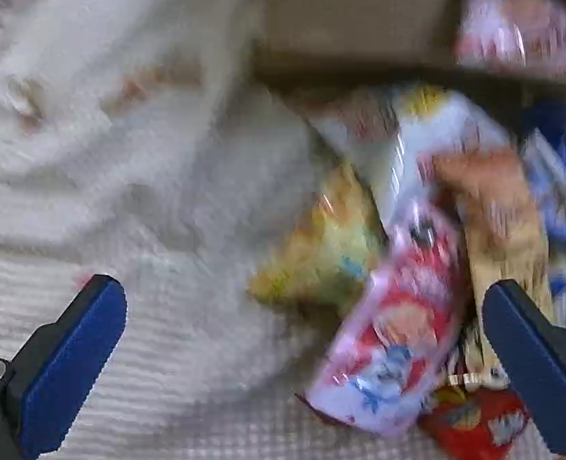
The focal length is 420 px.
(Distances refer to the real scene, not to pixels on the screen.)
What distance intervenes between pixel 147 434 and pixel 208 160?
16.7 centimetres

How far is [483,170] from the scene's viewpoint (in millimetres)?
197

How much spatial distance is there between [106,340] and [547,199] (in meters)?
0.222

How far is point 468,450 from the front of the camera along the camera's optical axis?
19.4 cm

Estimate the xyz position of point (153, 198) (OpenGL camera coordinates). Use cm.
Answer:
(-7.6, 1.7, -23.9)

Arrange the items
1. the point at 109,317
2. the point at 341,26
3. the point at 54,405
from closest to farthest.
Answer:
1. the point at 54,405
2. the point at 109,317
3. the point at 341,26

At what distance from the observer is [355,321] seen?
0.612ft

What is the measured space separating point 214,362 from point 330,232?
9.8 centimetres

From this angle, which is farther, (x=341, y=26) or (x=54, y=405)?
(x=341, y=26)

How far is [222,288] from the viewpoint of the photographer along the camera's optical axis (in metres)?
0.236

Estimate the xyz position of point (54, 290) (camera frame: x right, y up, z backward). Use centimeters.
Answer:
(-13.7, -4.1, -22.7)

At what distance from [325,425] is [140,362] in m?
0.107

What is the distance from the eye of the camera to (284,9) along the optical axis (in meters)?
0.281

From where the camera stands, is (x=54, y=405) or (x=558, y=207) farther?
(x=558, y=207)

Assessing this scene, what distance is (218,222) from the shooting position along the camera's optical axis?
24.2 cm

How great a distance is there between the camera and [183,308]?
0.764 feet

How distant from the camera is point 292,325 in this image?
23.1cm

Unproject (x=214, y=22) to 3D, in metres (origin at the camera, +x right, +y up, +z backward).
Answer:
(-0.053, 0.152, -0.282)

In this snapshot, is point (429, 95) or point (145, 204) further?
point (145, 204)

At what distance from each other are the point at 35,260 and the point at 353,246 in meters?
0.191

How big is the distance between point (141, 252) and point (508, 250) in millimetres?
199

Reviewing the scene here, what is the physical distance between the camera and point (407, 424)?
18.9cm

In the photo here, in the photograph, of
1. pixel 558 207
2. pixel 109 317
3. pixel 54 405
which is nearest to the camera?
pixel 54 405
